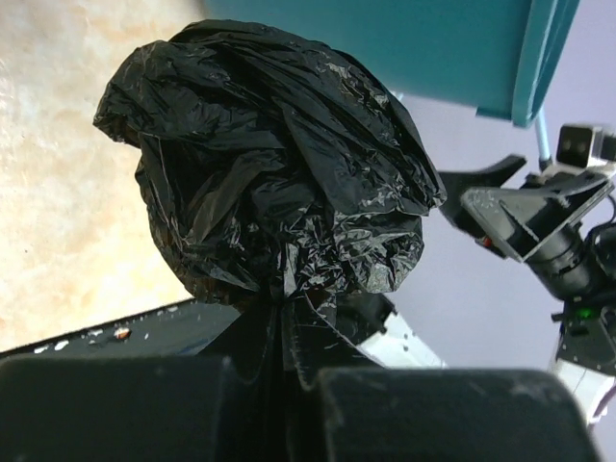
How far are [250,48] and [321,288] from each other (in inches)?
2.97

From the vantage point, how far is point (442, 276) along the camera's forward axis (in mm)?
898

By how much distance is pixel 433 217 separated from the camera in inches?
35.27

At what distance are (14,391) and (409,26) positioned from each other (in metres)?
0.284

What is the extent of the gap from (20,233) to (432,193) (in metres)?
0.283

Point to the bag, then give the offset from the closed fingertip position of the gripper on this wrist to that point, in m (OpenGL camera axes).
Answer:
[271, 164], offset (-0.001, 0.039, 0.030)

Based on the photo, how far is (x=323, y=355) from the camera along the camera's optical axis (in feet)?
0.260

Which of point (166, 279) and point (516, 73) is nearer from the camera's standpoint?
point (516, 73)

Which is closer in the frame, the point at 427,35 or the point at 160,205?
the point at 160,205

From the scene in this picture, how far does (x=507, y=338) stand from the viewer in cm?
84.4

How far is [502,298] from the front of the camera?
2.763 ft

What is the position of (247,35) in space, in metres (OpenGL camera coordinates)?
(-0.019, 0.060, -0.126)

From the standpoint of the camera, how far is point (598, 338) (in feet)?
1.366

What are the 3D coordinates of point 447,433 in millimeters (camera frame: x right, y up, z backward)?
(10, -15, -31)

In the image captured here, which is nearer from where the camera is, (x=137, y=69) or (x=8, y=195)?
(x=137, y=69)

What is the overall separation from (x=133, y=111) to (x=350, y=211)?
7.3 centimetres

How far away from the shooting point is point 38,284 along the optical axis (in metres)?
0.303

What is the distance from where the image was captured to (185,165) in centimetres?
12.3
